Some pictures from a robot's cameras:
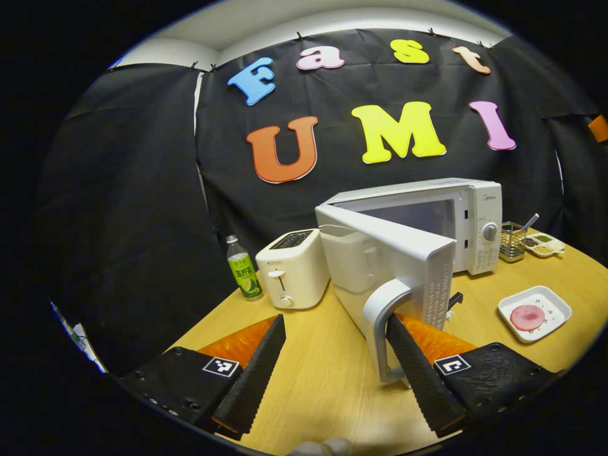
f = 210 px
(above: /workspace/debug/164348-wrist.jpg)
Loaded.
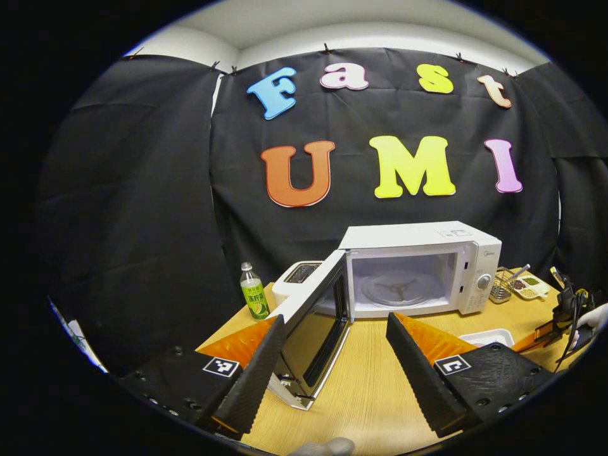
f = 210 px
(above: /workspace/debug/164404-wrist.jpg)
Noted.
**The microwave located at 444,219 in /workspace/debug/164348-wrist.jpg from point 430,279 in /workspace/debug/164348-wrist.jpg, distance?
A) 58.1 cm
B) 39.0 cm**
B

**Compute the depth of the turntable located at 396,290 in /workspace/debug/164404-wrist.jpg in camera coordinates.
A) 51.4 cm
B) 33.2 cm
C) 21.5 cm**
A

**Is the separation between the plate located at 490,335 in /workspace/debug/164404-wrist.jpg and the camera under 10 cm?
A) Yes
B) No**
B

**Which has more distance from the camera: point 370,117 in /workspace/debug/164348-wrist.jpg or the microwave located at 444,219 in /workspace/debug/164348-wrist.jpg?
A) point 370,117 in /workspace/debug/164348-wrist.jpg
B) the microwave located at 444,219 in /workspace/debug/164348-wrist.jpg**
A

